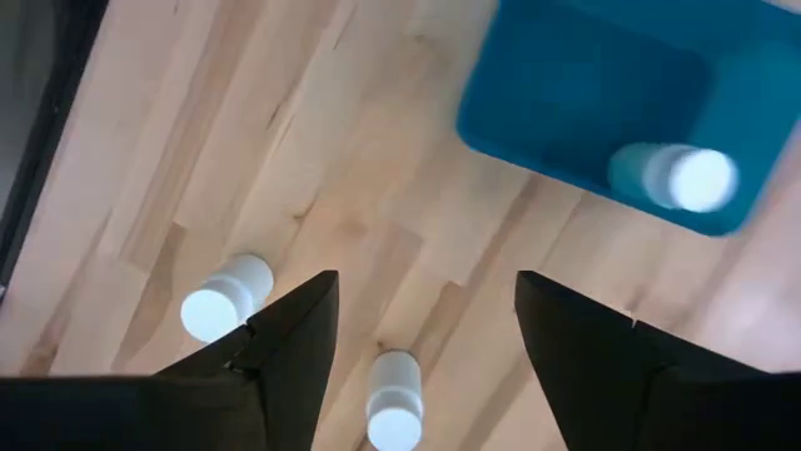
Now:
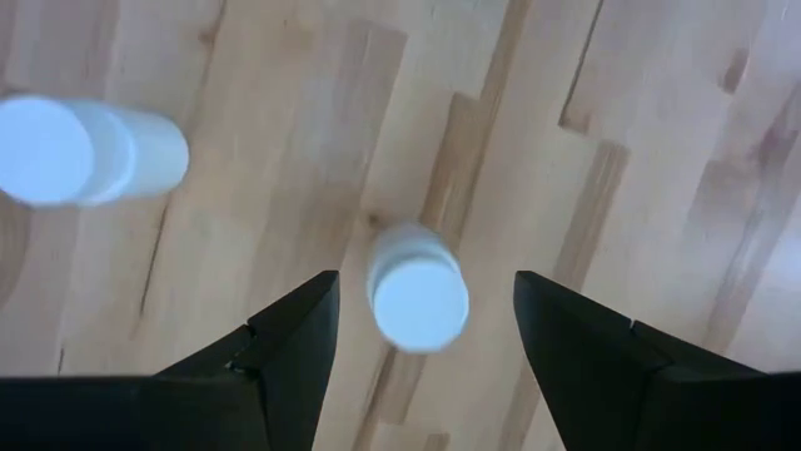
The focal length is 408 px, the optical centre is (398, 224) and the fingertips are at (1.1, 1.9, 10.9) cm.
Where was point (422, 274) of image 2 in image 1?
[398, 418]
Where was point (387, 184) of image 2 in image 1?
[393, 327]
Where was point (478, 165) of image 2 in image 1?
[454, 327]
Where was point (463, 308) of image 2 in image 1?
[417, 439]
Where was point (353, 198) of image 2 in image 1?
[370, 329]
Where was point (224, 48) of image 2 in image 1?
[309, 226]
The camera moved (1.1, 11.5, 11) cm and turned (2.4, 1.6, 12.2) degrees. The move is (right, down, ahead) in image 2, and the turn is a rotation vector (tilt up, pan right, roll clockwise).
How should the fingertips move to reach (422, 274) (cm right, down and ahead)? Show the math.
Match in image 1: (398, 418)
Lens distortion: small
With the camera's turn undone = (398, 418) rotated by (-2.4, -1.6, -12.2) degrees = (430, 436)
Disparity in y = 436 - 274 = 162 px
Pixels from centre = 436 - 224 = 212 px
Depth = (focal length * move down - pixels from centre * move ahead) / disparity = (408 * 11.5 - 212 * 11) / 162 = (4692 - 2332) / 162 = 2360 / 162 = 14.6 cm
Right of the camera = (x - centre x) * depth / focal length = (422 - 398) * 14.6 / 408 = 0.9 cm
Down from the camera = (y - centre y) * depth / focal length = (274 - 224) * 14.6 / 408 = 1.8 cm
Offset = (right, down, depth) - fingertips = (0.9, 1.8, 14.6) - (1.1, 1.9, 10.9) = (-0.2, -0.1, 3.7) cm
Is that point where the fingertips would close? no
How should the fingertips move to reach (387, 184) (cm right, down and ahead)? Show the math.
Match in image 1: (393, 327)
Lens distortion: small
With the camera's turn undone = (393, 327) rotated by (-2.4, -1.6, -12.2) degrees = (406, 345)
Disparity in y = 345 - 184 = 161 px
Pixels from centre = 345 - 224 = 121 px
Depth = (focal length * move down - pixels from centre * move ahead) / disparity = (408 * 11.5 - 121 * 11) / 161 = (4692 - 1331) / 161 = 3361 / 161 = 20.9 cm
Right of the camera = (x - centre x) * depth / focal length = (387 - 398) * 20.9 / 408 = -0.6 cm
Down from the camera = (y - centre y) * depth / focal length = (184 - 224) * 20.9 / 408 = -2.0 cm
Offset = (right, down, depth) - fingertips = (-0.6, -2.0, 20.9) - (1.1, 1.9, 10.9) = (-1.7, -3.9, 10.0) cm
Is that point where the fingertips would close? no
